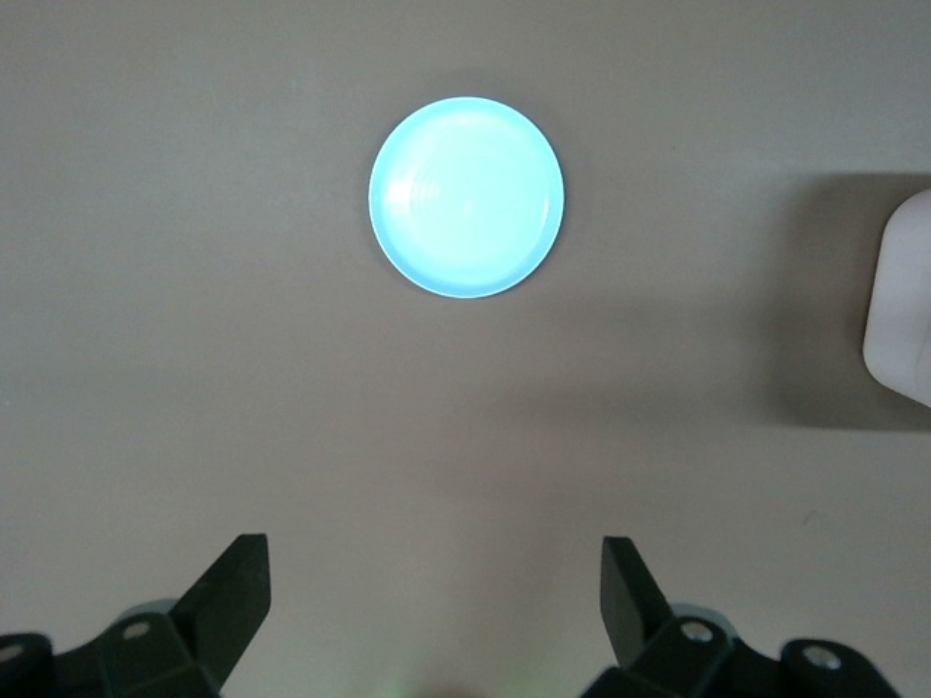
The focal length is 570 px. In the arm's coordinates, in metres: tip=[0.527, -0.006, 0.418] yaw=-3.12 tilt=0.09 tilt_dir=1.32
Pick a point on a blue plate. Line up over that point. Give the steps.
Blue plate: at (466, 195)
Going straight down, the gripper lands at: (470, 345)
Offset right in the picture ≈ -0.001 m
Offset up in the picture ≈ 0.148 m
Picture right, in the arm's axes = (cos(yaw), sin(yaw)) = (cos(-3.12), sin(-3.12)) = (-1.000, -0.022)
Picture up, in the arm's axes = (-sin(yaw), cos(yaw)) = (0.022, -1.000)
Move = offset right × picture right + offset up × picture up = -0.001 × (-1.000, -0.022) + 0.148 × (0.022, -1.000) = (0.004, -0.148) m
New position = tip + move = (0.527, -0.006) + (0.004, -0.148) = (0.531, -0.154) m
Length of the move = √(0.004² + (-0.148)²) = 0.148 m
Lined up before the move (within 0.02 m)? 0.148 ≥ 0.02, so no
